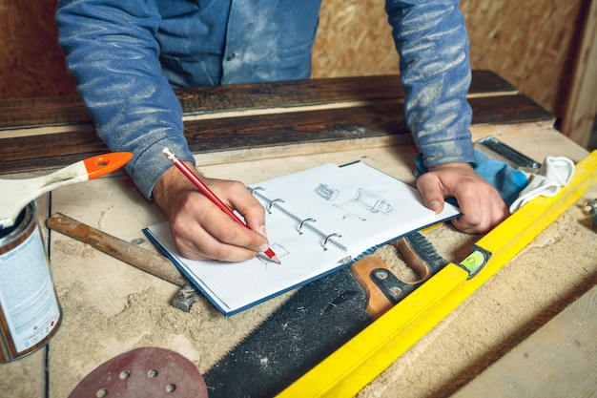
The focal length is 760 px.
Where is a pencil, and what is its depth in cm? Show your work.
Pixel: (210, 194)
Opposite edges: (163, 149), (279, 262)
Apparent span = √((279 - 163)² + (262 - 149)²) = 162 px
Real span ≈ 19.1 cm
Depth = focal length · real span / apparent span = 760 · 19.1 / 162 = 89.6 cm
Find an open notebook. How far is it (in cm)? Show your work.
Pixel: (310, 230)
Opposite edges: (190, 279), (416, 190)
Apparent span = √((416 - 190)² + (279 - 190)²) = 243 px
Real span ≈ 32.0 cm
Depth = focal length · real span / apparent span = 760 · 32.0 / 243 = 100.1 cm
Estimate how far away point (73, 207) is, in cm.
106.2
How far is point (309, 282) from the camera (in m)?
0.91
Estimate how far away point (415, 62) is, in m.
1.24
